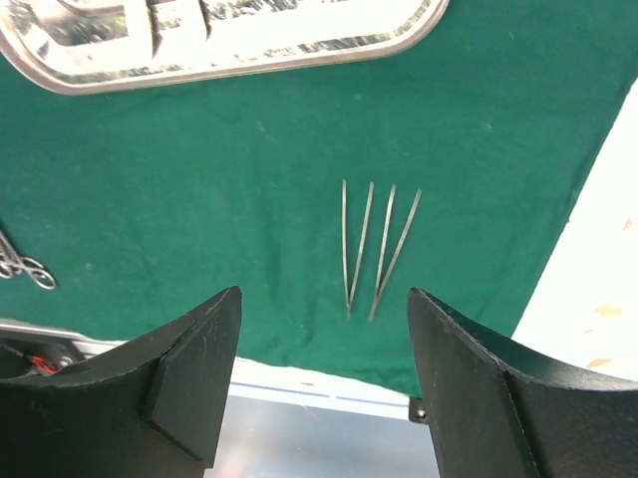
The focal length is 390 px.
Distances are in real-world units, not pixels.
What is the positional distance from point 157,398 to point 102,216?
11.33 inches

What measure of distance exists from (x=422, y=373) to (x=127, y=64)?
224 millimetres

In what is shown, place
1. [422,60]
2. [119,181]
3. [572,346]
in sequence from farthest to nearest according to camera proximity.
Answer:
1. [572,346]
2. [119,181]
3. [422,60]

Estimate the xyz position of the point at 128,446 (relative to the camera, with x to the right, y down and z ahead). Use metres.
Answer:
(-0.033, 0.033, 0.064)

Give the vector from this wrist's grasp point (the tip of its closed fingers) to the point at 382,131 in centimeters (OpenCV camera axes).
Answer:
(3.2, -8.2, 7.1)

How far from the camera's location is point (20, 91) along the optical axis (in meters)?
0.248

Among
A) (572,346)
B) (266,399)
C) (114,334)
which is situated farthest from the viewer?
(266,399)

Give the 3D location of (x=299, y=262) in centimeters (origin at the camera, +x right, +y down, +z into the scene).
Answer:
(-2.1, 1.3, 30.4)

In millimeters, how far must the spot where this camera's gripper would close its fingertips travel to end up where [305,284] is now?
171

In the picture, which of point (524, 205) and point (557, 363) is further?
point (524, 205)

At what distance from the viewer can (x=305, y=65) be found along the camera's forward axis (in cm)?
20.2

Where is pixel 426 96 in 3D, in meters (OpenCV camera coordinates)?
(0.051, -0.077, 0.202)

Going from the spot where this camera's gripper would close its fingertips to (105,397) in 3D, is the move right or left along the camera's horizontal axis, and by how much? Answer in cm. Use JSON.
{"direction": "left", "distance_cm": 3.1}

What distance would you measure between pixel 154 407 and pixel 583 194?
0.793 feet

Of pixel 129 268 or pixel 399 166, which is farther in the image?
pixel 129 268

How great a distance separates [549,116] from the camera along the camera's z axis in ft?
0.647

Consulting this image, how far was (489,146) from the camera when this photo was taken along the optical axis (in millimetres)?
214

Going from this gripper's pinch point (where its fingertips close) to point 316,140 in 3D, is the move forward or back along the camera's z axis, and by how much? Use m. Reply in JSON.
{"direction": "forward", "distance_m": 0.083}

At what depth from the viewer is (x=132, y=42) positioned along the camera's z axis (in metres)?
0.210

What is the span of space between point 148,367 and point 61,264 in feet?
1.213

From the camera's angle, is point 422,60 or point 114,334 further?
point 114,334

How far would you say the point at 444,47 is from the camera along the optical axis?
0.186 metres

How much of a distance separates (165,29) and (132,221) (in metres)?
0.160

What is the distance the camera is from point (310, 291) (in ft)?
1.061

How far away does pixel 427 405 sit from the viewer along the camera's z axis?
0.117 m

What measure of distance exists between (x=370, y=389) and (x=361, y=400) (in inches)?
1.09

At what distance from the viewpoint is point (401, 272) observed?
0.289 meters
